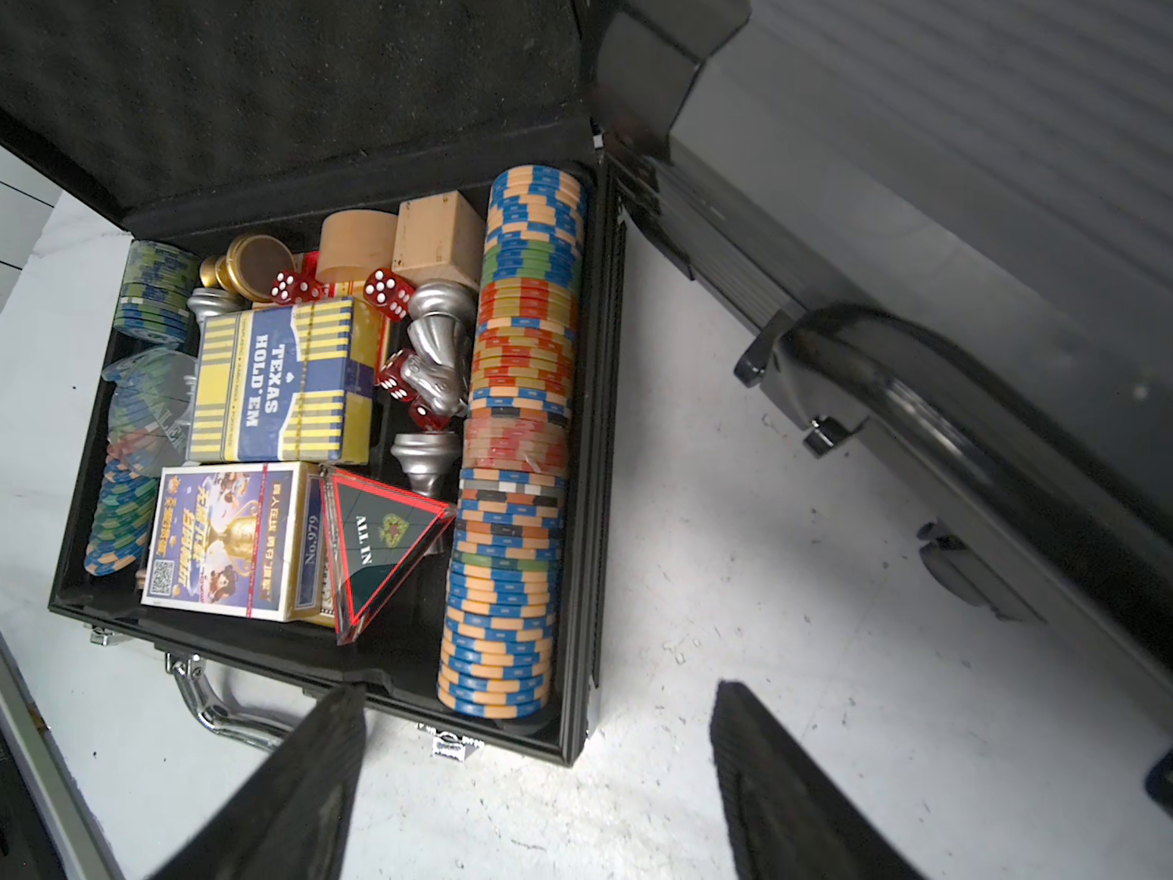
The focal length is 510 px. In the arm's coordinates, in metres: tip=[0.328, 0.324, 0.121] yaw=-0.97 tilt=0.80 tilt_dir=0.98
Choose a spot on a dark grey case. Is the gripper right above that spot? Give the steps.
Dark grey case: at (1009, 169)
Where the gripper would land: (643, 652)
Error right in the image ≈ 0.087 m
Error up in the image ≈ 0.090 m
Image right, in the arm's axes = (cos(yaw), sin(yaw)) = (cos(-0.97), sin(-0.97)) = (0.565, -0.825)
Image up, in the arm's axes = (-sin(yaw), cos(yaw)) = (0.825, 0.565)
Move = error right × image right + error up × image up = 0.087 × (0.565, -0.825) + 0.090 × (0.825, 0.565) = (0.123, -0.021) m
Goal = tip + move = (0.328, 0.324) + (0.123, -0.021) = (0.451, 0.303) m
Length of the move = √(0.123² + (-0.021)²) = 0.125 m
Lined up (within 0.02 m)? 0.125 ≥ 0.02, so no
